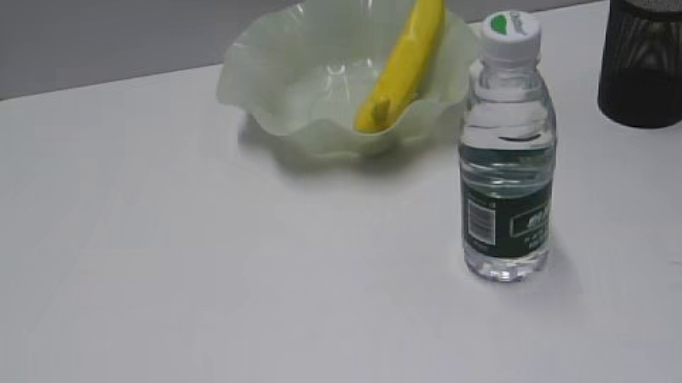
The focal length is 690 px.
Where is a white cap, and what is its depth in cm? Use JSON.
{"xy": [512, 33], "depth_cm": 35.7}
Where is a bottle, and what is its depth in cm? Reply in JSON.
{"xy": [508, 133], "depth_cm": 38.4}
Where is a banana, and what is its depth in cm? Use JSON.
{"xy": [395, 86], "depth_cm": 55.4}
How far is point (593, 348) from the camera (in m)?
0.426
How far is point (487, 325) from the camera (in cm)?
44.1
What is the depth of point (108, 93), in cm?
64.1
